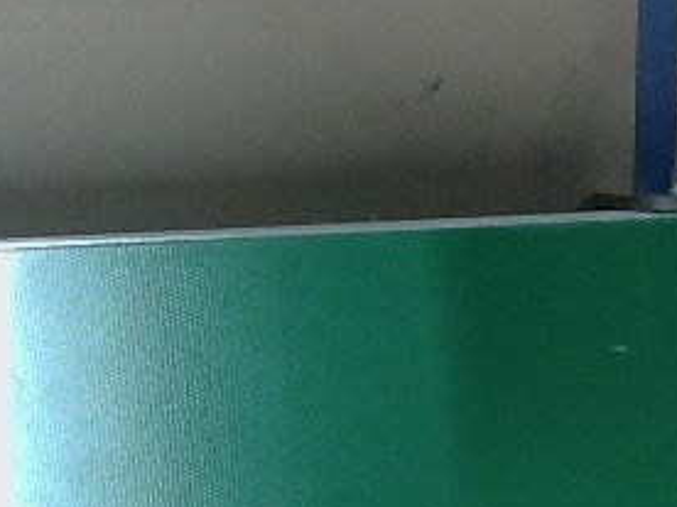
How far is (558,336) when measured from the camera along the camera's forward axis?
8.75 inches

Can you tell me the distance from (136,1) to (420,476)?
14.7 cm

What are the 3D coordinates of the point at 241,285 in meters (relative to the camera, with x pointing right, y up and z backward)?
(-0.019, -0.006, -0.227)

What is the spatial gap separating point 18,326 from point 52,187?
0.256 ft

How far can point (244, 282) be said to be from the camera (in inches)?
8.93

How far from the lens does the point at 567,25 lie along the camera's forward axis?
0.946 feet

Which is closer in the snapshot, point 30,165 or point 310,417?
point 310,417

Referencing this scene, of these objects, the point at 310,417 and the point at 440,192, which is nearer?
the point at 310,417

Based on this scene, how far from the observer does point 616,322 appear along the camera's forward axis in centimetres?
22.1

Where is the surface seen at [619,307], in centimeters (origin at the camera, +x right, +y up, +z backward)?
(5.4, -1.1, -22.1)

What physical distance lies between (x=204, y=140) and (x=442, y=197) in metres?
0.063

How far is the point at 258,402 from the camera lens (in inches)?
9.04

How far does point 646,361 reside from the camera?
221 mm

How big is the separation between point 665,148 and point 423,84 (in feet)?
0.206

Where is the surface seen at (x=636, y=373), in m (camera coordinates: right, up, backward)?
(0.058, -0.024, -0.222)

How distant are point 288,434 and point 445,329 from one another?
3.9 cm

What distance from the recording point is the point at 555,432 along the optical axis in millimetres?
224

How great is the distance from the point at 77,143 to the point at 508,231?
0.132 m

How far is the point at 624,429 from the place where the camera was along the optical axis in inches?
8.78

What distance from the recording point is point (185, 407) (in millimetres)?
231
